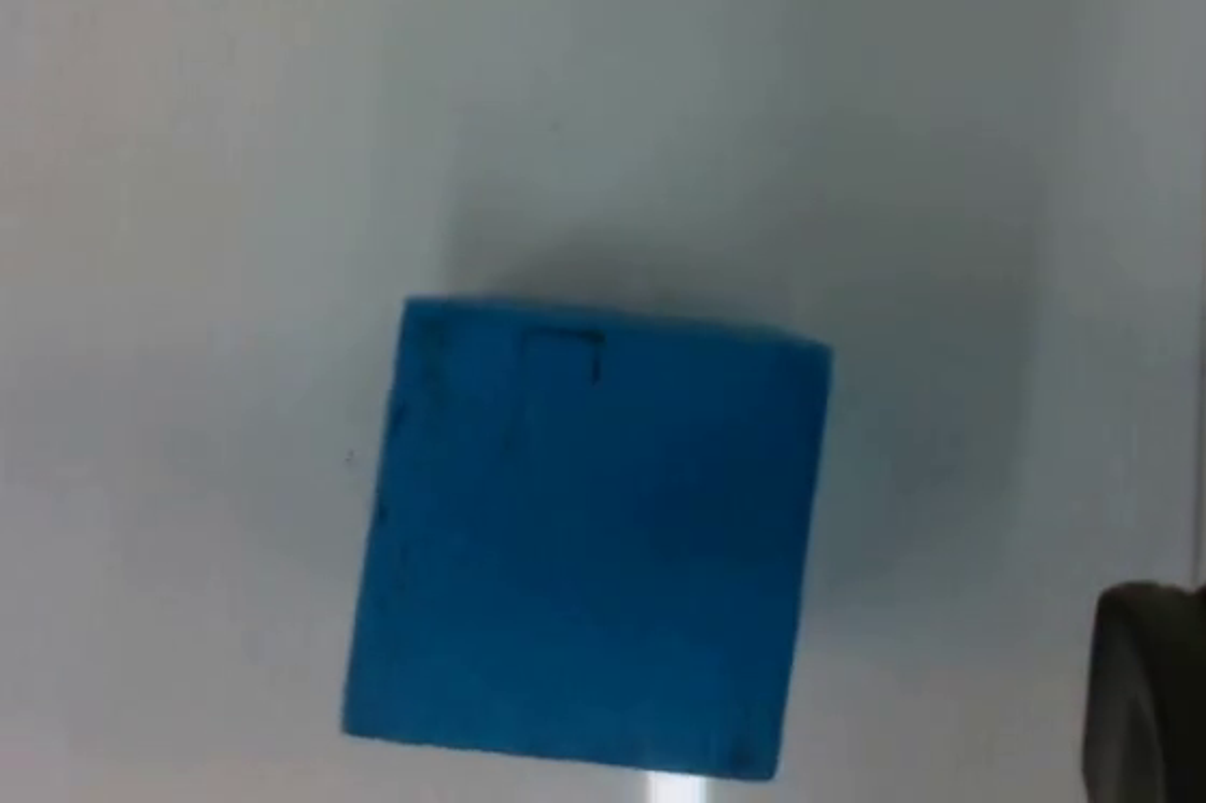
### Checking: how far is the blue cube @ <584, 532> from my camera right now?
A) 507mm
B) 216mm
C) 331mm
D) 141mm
D

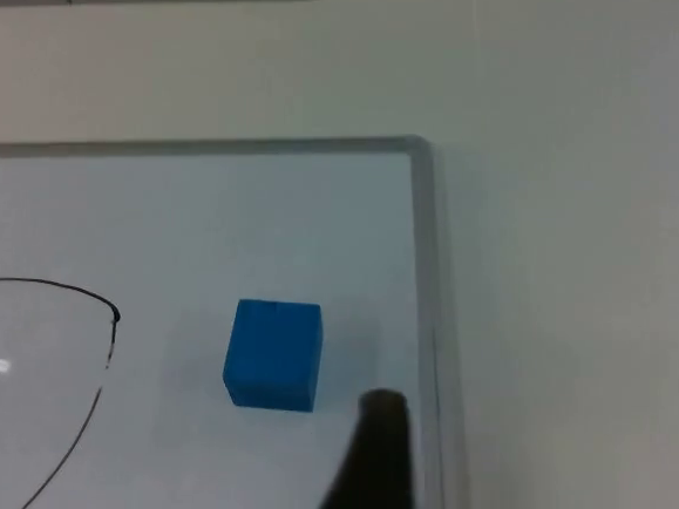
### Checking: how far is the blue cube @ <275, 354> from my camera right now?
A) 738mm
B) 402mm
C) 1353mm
B

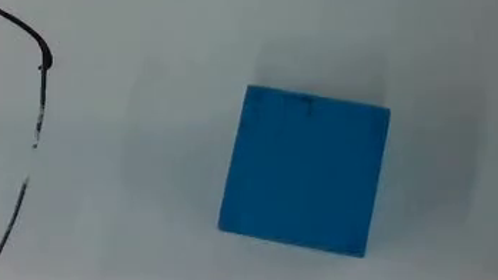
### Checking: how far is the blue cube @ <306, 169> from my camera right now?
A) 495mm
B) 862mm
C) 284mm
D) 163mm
C

